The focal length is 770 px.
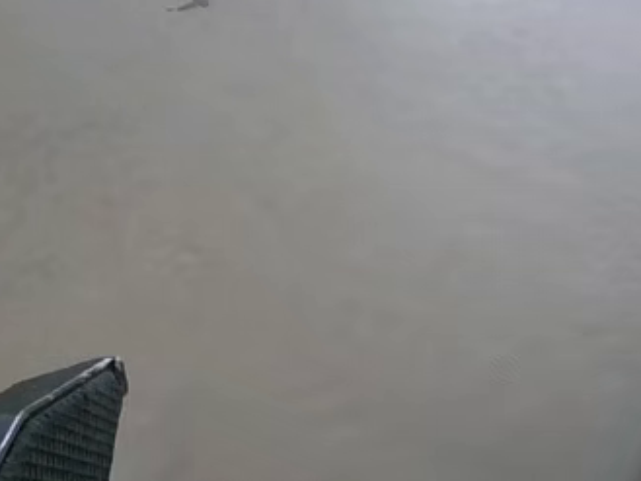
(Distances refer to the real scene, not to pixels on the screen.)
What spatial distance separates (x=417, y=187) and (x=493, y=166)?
0.01 metres

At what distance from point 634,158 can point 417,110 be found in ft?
0.13

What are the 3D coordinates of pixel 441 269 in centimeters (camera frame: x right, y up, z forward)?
(1.9, -0.5, 12.3)

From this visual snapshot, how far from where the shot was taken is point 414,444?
10.3cm

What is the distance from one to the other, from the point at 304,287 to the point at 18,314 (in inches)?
2.00

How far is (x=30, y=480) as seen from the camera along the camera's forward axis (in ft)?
0.23

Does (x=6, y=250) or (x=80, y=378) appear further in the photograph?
(x=6, y=250)

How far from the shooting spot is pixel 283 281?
127 millimetres

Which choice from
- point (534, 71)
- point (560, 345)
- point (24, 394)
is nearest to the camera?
point (24, 394)

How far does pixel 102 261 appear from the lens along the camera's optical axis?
0.14 m

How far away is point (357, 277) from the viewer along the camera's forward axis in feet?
0.41

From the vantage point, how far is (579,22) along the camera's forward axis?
159mm

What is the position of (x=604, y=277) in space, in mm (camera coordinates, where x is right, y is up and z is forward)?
(43, -6, 117)

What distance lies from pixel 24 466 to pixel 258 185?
0.269 feet

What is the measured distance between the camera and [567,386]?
0.346ft

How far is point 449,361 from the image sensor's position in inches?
4.38

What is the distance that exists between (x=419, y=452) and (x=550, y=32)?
9.5cm

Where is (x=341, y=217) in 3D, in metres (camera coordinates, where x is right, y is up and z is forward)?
(0.004, 0.004, 0.135)

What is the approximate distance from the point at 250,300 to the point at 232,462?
30mm

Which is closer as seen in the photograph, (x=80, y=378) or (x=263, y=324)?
(x=80, y=378)

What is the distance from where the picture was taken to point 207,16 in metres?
0.19

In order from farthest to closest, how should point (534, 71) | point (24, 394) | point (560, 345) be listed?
point (534, 71) > point (560, 345) > point (24, 394)
